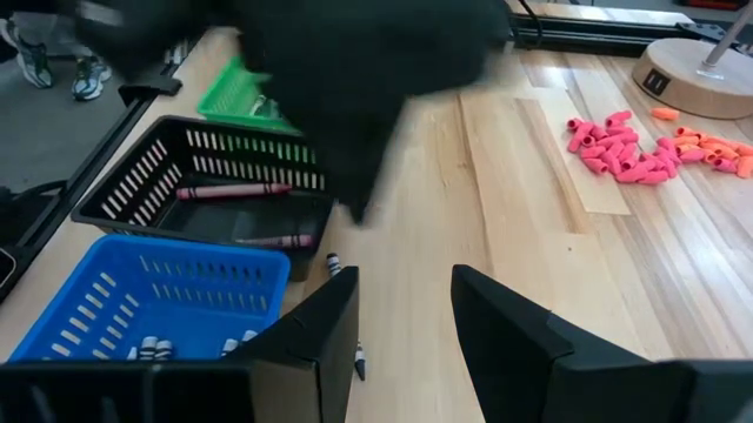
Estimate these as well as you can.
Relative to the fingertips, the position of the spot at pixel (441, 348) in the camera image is lower.
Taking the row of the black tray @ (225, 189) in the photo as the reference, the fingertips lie below it.
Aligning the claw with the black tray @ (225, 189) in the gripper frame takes 13.3 cm left and 3.6 cm down.
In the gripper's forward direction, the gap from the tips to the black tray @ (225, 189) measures 20.3 cm.
